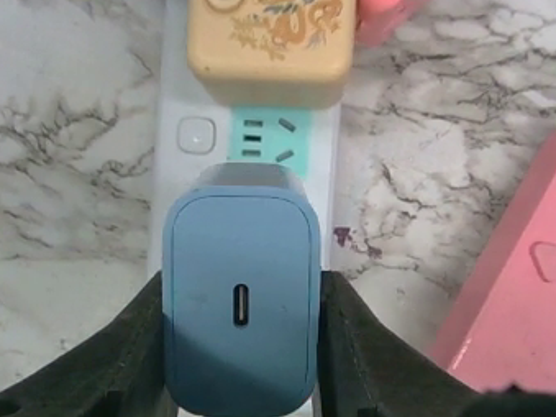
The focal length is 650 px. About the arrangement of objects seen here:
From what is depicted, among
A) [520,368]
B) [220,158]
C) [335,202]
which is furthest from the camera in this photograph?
[335,202]

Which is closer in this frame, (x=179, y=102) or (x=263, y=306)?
(x=263, y=306)

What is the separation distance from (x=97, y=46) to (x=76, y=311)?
0.13m

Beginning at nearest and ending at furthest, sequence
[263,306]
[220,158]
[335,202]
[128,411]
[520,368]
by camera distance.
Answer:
[128,411], [263,306], [520,368], [220,158], [335,202]

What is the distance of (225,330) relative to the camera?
0.12 metres

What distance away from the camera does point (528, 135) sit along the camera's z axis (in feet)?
0.96

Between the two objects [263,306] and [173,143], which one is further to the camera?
[173,143]

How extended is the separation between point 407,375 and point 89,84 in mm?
262

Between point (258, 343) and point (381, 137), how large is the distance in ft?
0.63

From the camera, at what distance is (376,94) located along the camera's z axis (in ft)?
0.98

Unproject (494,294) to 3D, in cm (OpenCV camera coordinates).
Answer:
(8.4, 3.3, 24.9)

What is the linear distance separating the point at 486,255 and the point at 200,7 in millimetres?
155

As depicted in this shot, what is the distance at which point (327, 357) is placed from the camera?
4.87 inches

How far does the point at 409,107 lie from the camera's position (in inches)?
11.68

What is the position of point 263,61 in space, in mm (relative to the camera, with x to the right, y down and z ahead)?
(-5, -49, 213)

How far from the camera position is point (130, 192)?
1.011 ft

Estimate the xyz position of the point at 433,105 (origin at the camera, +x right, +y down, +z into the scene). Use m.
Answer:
(0.072, -0.047, 0.296)

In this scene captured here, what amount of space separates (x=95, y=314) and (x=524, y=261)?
0.20 m

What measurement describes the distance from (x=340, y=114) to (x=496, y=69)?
0.243 ft

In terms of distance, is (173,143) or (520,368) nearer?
(520,368)

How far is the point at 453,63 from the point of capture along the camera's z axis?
295 millimetres

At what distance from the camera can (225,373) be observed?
12.2 cm

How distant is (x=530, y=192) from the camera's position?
0.27 metres
